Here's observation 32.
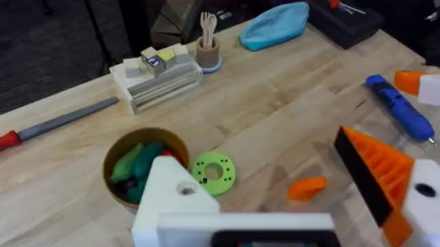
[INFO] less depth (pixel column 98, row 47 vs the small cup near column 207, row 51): the small cup near column 207, row 51
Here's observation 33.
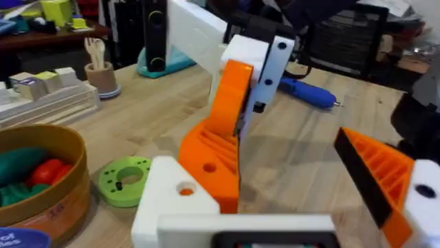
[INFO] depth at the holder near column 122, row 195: 0.34 m
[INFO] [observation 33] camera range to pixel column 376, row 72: 1.68 m
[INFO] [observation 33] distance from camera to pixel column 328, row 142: 0.52 m
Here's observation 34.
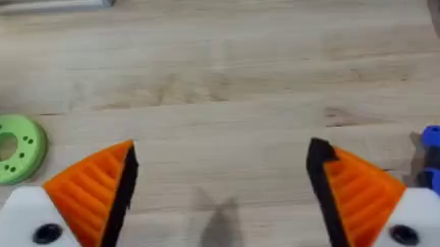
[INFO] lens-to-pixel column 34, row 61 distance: 0.52 m
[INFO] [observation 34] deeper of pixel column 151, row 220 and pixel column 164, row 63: pixel column 164, row 63
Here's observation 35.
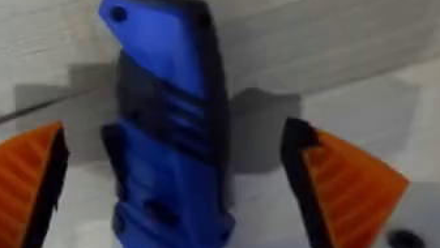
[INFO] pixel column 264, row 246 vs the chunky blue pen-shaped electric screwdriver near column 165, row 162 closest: the chunky blue pen-shaped electric screwdriver near column 165, row 162
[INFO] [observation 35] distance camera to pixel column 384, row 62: 0.23 m
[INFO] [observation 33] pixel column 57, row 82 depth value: 0.49 m
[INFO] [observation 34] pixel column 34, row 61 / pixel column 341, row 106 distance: 0.41 m
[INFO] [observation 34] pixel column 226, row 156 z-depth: 0.45 m
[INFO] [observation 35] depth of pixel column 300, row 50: 0.23 m
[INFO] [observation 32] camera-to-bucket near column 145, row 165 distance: 0.40 m
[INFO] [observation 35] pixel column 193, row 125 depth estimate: 0.19 m
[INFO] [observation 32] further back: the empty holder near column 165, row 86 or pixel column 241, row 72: pixel column 241, row 72
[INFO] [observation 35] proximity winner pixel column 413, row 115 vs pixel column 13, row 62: pixel column 13, row 62
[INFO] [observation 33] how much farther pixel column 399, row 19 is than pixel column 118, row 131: 1.12 m
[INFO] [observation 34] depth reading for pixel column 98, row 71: 0.50 m
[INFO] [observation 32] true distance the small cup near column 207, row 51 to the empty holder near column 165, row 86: 0.14 m
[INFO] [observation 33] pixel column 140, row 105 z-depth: 0.58 m
